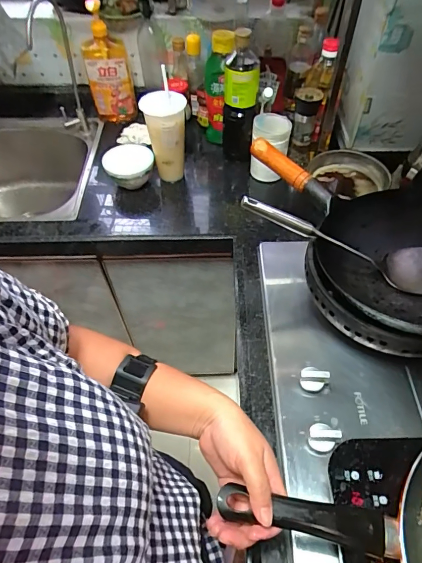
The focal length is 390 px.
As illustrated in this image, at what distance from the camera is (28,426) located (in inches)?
8.61

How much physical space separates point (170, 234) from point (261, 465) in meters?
0.568

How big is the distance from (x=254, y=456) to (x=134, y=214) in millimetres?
645

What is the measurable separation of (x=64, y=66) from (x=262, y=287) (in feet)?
2.702

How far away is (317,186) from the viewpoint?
67.0 centimetres

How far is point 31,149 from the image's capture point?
3.730 feet

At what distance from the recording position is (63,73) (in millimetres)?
1095

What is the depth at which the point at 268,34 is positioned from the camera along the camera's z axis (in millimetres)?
1004

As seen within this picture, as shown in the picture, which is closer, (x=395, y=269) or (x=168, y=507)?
(x=168, y=507)

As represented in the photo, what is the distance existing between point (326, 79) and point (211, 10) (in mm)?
421

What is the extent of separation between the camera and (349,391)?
0.607m

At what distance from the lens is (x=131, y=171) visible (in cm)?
87.4

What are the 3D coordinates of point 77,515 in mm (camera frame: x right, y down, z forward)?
(-73, 129, 212)

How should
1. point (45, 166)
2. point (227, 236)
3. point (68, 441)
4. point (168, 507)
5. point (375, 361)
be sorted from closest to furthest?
point (68, 441) < point (168, 507) < point (375, 361) < point (227, 236) < point (45, 166)

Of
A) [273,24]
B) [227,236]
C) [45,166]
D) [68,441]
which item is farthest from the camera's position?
[45,166]

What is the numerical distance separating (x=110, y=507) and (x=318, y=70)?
90.3cm

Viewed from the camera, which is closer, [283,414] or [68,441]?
[68,441]

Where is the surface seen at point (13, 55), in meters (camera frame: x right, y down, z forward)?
(-0.422, -0.482, 0.890)

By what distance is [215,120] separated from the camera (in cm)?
99.7

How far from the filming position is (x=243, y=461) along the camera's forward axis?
1.153 feet

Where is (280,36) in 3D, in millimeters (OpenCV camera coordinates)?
(173, -601, 990)

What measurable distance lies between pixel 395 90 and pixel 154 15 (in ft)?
1.994

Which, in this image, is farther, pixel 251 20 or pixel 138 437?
pixel 251 20
